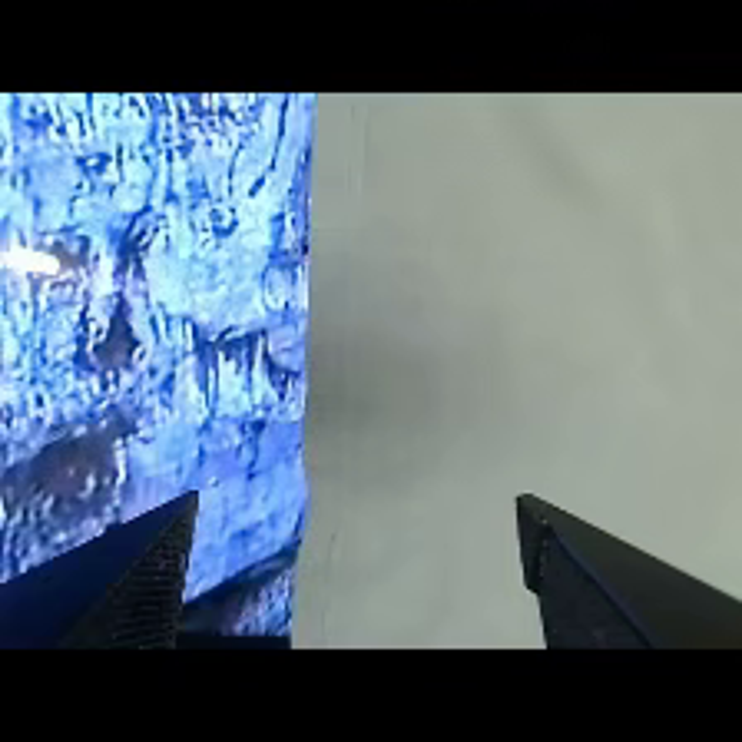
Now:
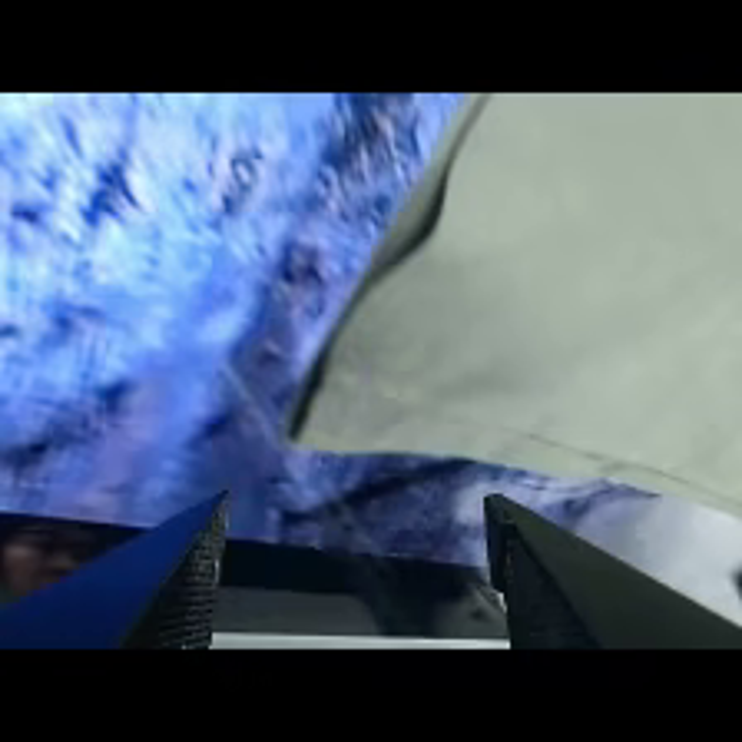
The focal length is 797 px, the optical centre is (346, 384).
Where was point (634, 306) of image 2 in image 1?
[511, 383]
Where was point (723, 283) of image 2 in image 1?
[593, 351]
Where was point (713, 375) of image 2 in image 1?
[617, 431]
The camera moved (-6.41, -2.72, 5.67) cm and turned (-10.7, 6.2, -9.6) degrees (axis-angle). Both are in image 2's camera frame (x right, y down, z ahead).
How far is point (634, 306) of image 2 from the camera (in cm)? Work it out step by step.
Match in image 1: (511, 383)
Lens distortion: small
Without the rotation = (511, 383) rotated by (10.7, -6.2, 9.6) degrees = (435, 255)
Shift in x = 435 - 634 = -199 px
Pixels from centre = 435 - 346 = 89 px
Depth = (focal length · move right - pixels from centre · move ahead) / shift = (797 · (-6.41) - 89 · 5.67) / (-199) = (-5108.77 - 504.63) / (-199) = -5613.4 / (-199) = 28.2 cm
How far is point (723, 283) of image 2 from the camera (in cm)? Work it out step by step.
Match in image 1: (593, 351)
Lens distortion: small
Without the rotation = (593, 351) rotated by (10.7, -6.2, 9.6) degrees = (520, 237)
Shift in x = 520 - 723 = -203 px
Pixels from centre = 520 - 346 = 174 px
Depth = (focal length · move right - pixels from centre · move ahead) / shift = (797 · (-6.41) - 174 · 5.67) / (-203) = (-5108.77 - 986.58) / (-203) = -6095.35 / (-203) = 30.0 cm
